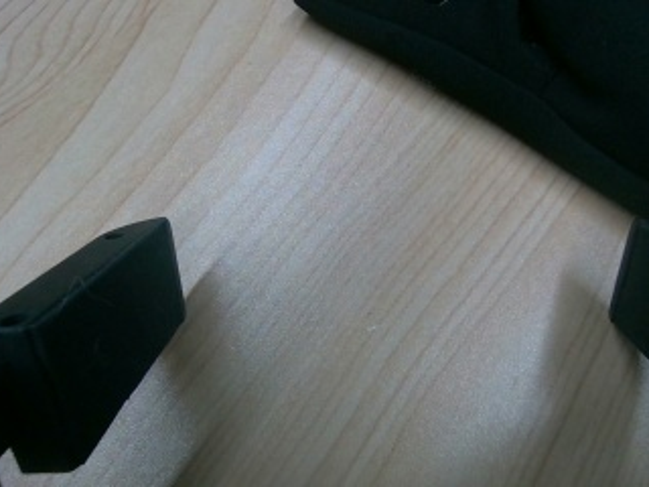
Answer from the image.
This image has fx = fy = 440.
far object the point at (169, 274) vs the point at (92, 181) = point at (92, 181)
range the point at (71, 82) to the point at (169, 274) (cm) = 7.8
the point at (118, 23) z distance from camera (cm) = 13.5
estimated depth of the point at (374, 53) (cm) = 12.3
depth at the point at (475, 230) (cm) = 10.0
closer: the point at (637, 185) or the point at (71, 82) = point at (637, 185)
